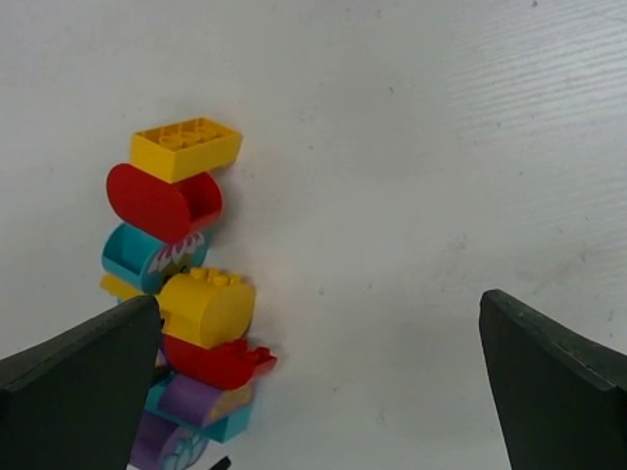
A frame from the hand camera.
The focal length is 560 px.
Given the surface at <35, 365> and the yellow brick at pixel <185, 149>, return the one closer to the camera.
Pretty sure it's the surface at <35, 365>.

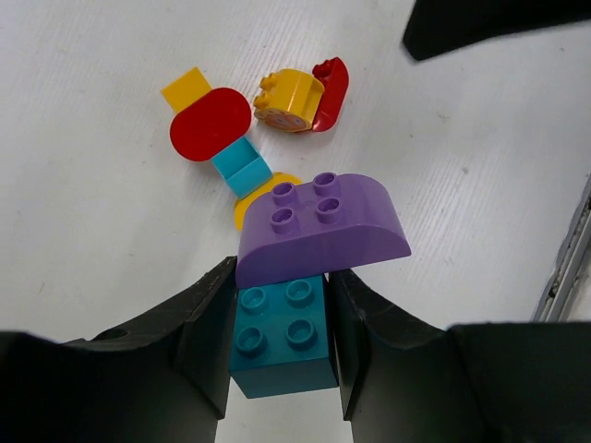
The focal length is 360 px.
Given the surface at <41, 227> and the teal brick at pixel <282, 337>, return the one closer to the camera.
Pretty sure it's the teal brick at pixel <282, 337>.

